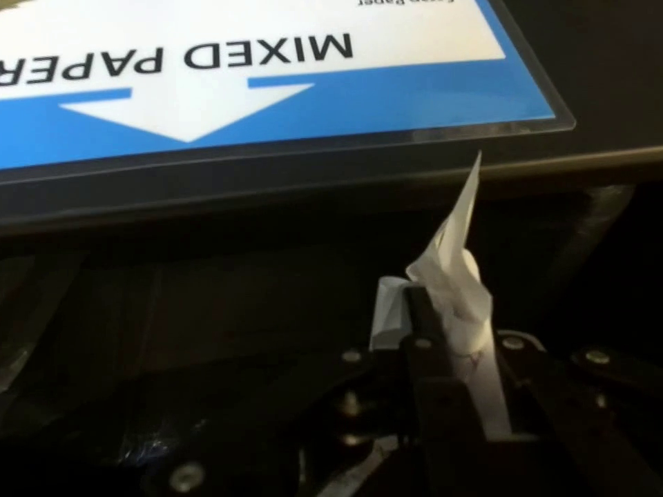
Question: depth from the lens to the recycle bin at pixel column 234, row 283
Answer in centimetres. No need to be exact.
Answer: 59

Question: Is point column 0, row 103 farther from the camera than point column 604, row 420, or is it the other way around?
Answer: point column 0, row 103

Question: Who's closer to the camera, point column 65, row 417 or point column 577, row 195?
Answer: point column 577, row 195

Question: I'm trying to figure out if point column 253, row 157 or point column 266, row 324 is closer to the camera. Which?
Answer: point column 253, row 157

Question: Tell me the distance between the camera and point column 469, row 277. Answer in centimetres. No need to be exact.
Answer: 15

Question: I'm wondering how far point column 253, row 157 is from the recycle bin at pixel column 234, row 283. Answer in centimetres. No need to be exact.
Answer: 42

